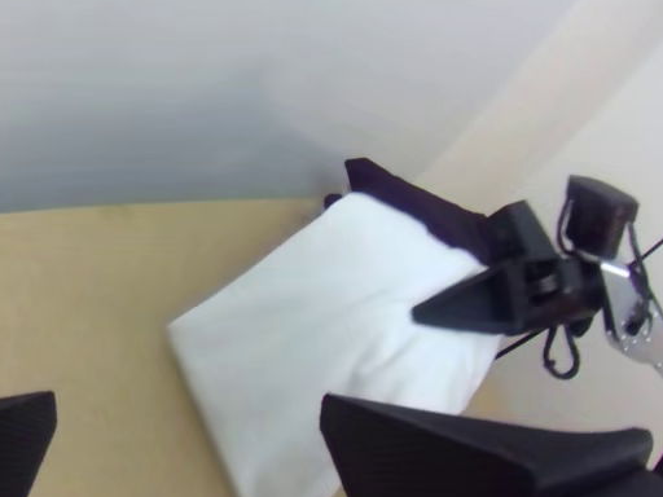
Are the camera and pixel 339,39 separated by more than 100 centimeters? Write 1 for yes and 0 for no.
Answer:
0
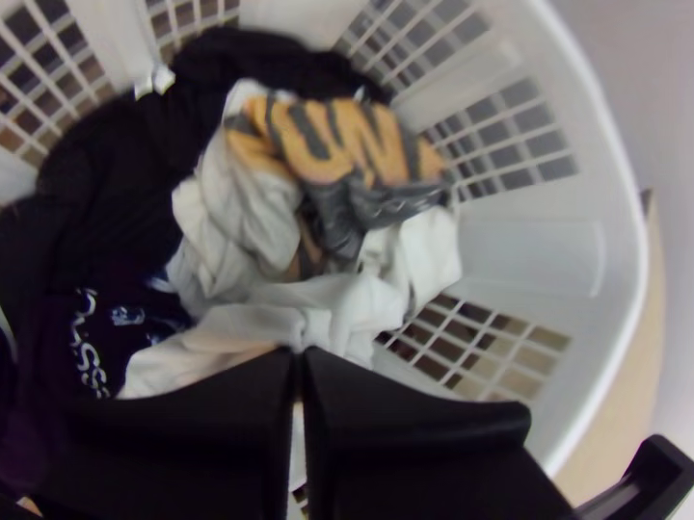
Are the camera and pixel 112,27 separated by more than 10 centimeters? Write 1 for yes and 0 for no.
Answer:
1
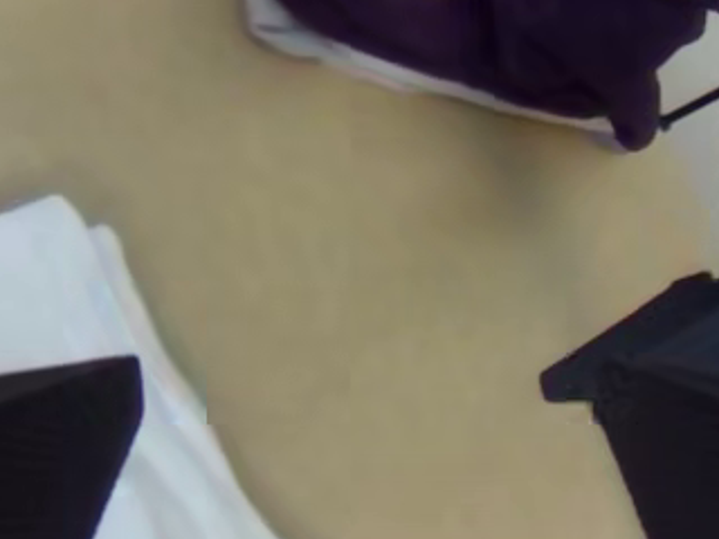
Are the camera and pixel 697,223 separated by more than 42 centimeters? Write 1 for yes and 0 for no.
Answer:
1
